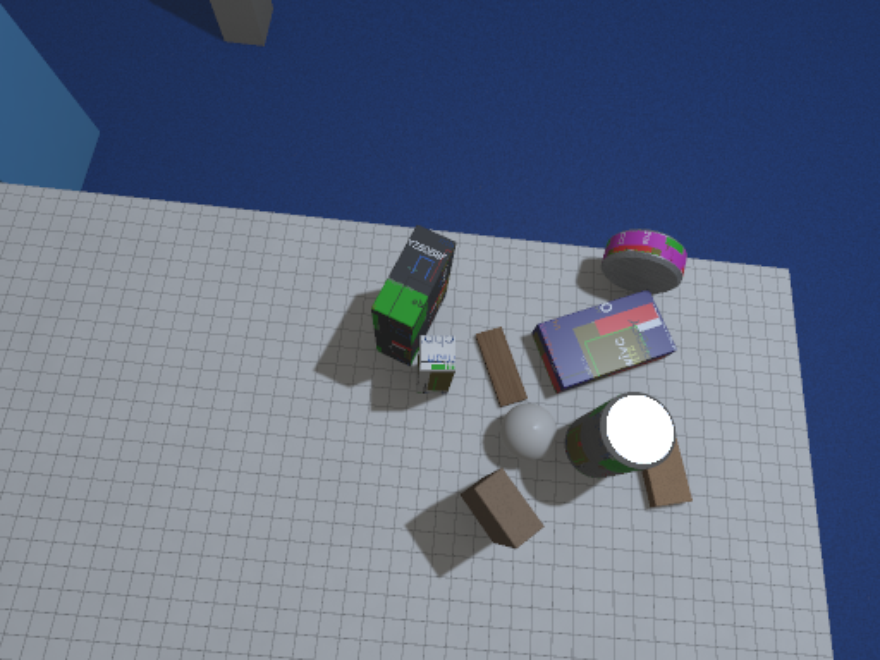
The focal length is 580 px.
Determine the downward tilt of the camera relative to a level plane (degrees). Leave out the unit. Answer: 71
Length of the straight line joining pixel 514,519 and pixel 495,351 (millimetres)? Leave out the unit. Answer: 208
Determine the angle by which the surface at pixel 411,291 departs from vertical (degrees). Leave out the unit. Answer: 90
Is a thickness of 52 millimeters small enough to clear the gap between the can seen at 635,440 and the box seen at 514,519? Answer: Yes
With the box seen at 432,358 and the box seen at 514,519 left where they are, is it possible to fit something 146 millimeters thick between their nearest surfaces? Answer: No
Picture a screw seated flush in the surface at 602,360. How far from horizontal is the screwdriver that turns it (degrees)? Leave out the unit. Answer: 90
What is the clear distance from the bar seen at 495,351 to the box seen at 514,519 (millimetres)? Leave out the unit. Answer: 75
